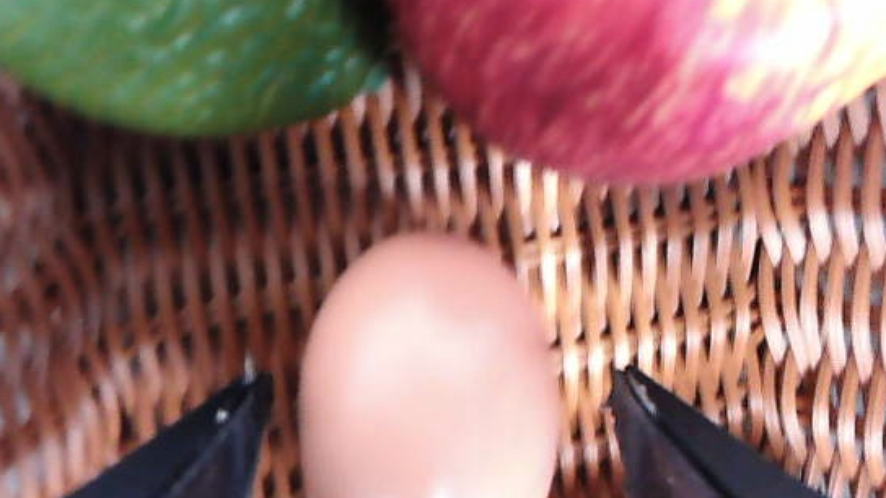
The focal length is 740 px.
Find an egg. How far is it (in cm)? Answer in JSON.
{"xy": [432, 394], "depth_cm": 10.8}
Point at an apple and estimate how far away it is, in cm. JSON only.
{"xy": [642, 2], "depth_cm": 6.8}
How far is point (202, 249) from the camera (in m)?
0.138
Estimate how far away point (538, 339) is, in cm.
11.8
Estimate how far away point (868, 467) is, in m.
0.138
